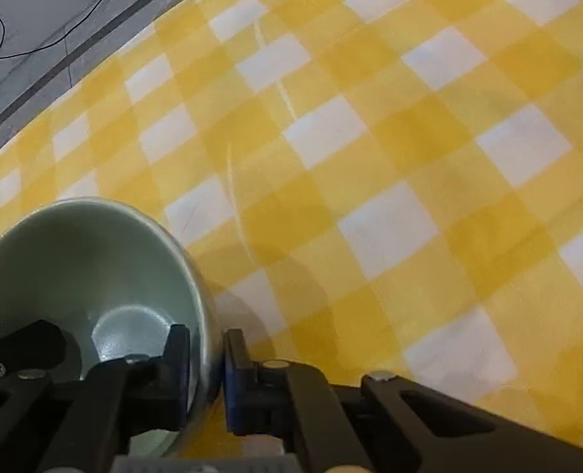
Which one is less deep in the scene, point (9, 12) or point (518, 61)? Use a full sentence.
In this photo, of point (9, 12) and point (518, 61), the one closer to the camera is point (518, 61).
Okay, point (486, 124) versus point (170, 218): which one's closer to the camera? Use a full sentence.
In the depth comparison of point (486, 124) and point (170, 218), the closer one is point (486, 124).
Okay, point (89, 344) versus point (455, 6): which one's closer to the camera? Use a full sentence.
Of point (89, 344) and point (455, 6), nearest the camera position is point (89, 344).
So how far away from us is point (32, 259) in this picture, in centimeters? Use a full sentence.
Point (32, 259) sits 14.5 cm from the camera.
How far apart, point to point, are point (32, 259) and point (455, 6), in centimeters? Use a full sentence.
Taking depth into account, point (32, 259) and point (455, 6) are 20.3 cm apart.
Tell me the distance between point (518, 61) and point (9, 12). In centimeters, please. Use a full sentence.
From point (518, 61) to point (9, 12) it is 138.1 cm.
